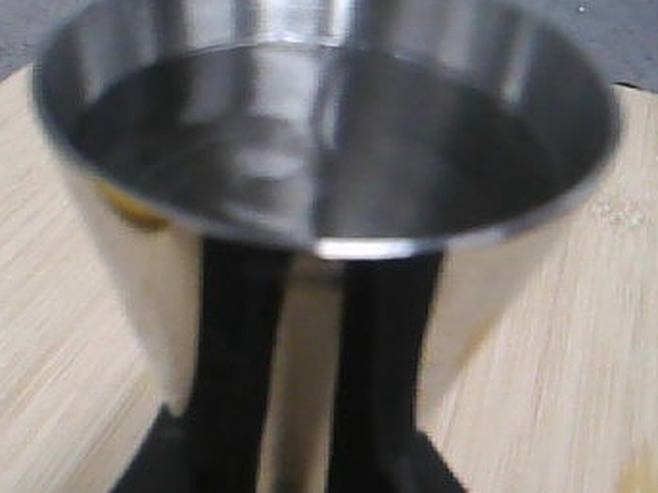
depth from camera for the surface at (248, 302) It's roughly 69 millimetres from the lens.
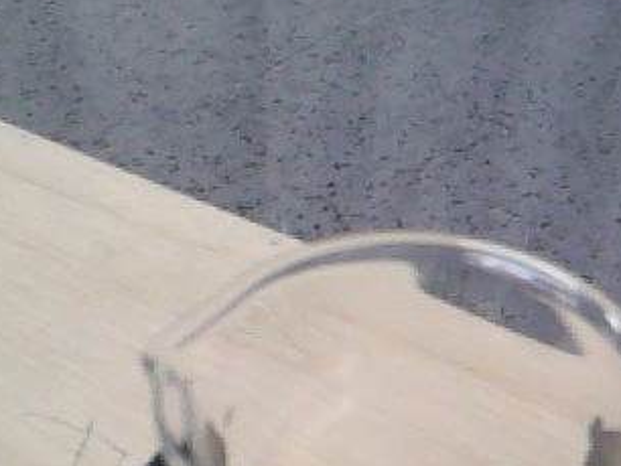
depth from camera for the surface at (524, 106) It's roughly 314 millimetres from the lens.
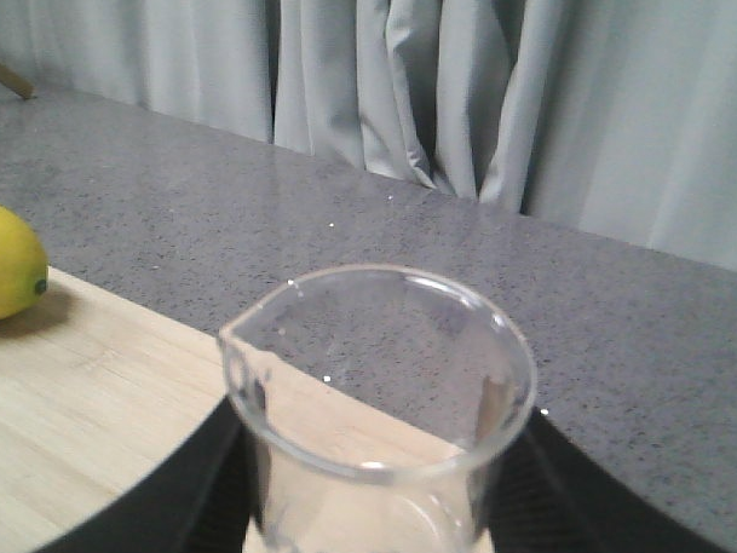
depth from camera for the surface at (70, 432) It's roughly 253 millimetres from the lens.
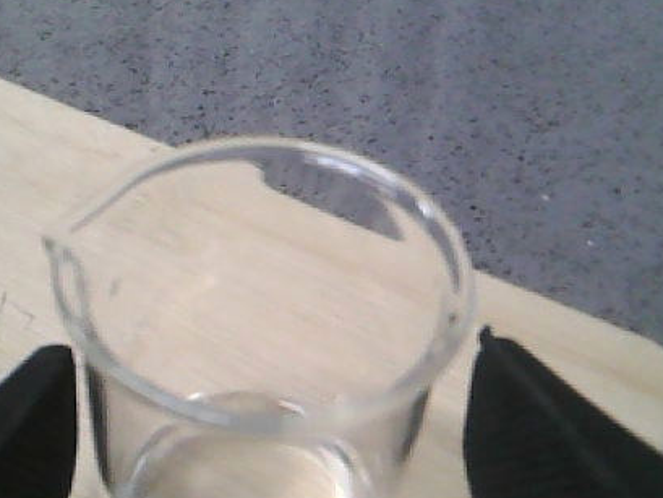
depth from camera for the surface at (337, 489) It's roughly 136 millimetres from the lens.
